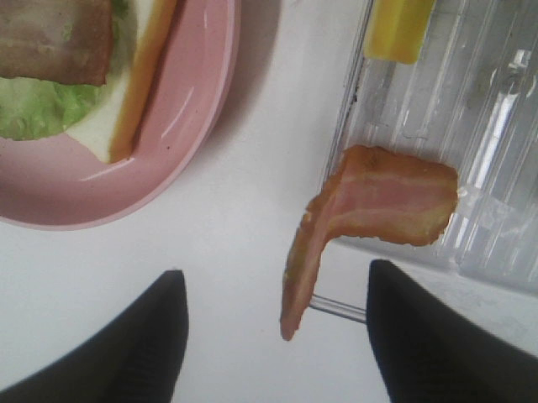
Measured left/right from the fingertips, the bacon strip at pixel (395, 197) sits 0.06 metres to the right.
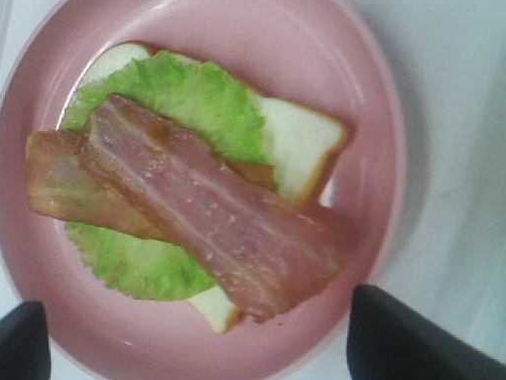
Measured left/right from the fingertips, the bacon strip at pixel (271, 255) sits 0.04 metres to the right.
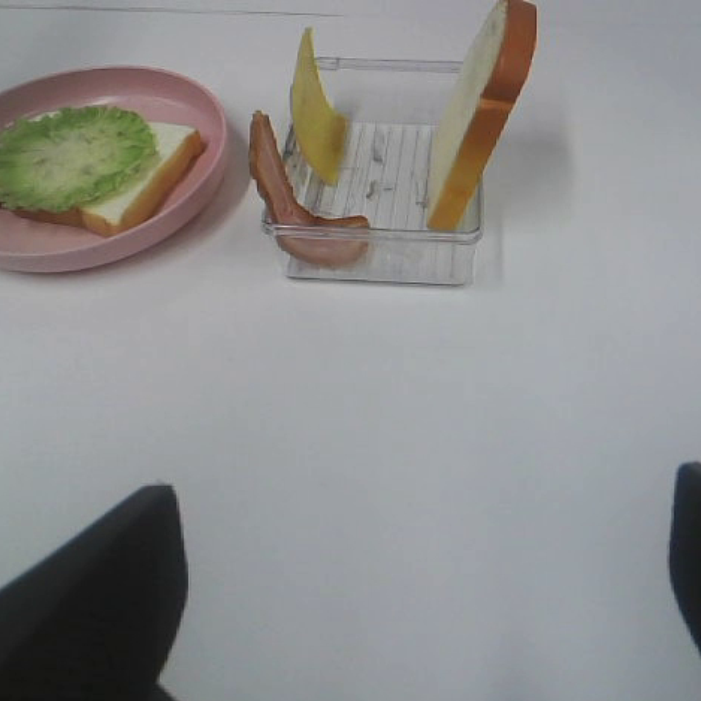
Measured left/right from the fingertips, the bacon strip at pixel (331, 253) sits 0.05 metres to the left.
